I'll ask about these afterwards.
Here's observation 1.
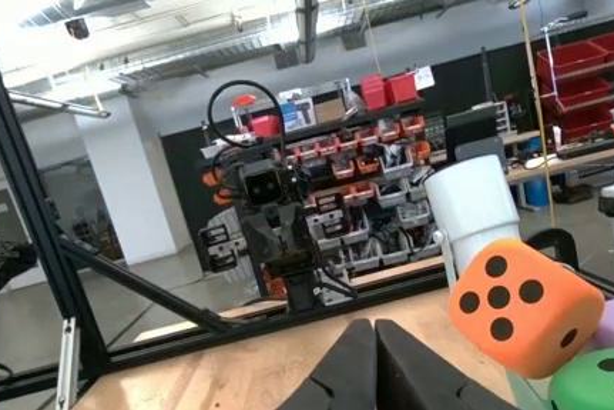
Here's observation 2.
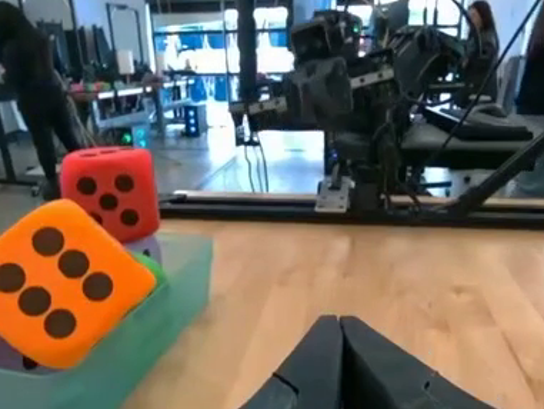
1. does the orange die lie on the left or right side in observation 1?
Right.
